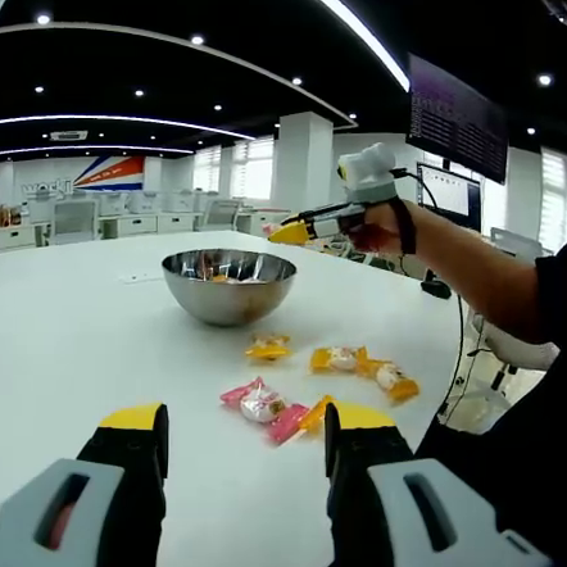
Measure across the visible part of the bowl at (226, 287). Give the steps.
Actual span ≈ 15.7 cm
Edge pixels: (169, 287), (290, 287)
Span in pixels = 290 - 169 = 121 px
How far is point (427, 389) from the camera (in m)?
0.251
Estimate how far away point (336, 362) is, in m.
0.296
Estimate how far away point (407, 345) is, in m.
0.355
